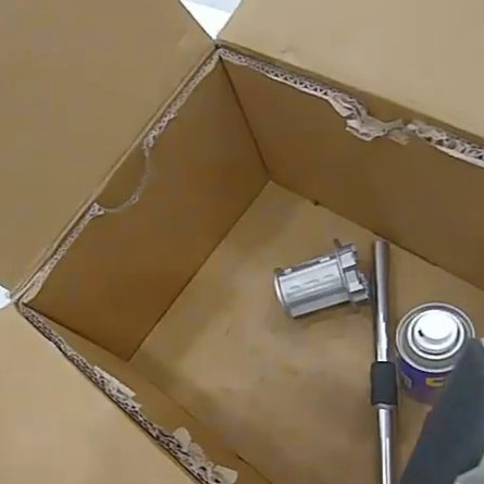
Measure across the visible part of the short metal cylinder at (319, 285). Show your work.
Actual size ≈ 6.8 cm
Endpoints: (279, 300), (361, 270)
Size in the image = √((361 − 279)² + (300 − 270)²) = 87 px
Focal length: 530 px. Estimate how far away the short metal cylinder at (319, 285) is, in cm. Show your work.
Depth = focal length × actual size / size in the image = 530 × 6.8 / 87 = 41.4 cm
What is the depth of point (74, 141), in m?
0.35
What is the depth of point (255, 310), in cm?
47.1
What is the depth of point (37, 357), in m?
0.33
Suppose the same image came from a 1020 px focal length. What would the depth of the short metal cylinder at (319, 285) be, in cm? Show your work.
Depth = focal length × actual size / size in the image = 1020 × 6.8 / 87 = 79.7 cm
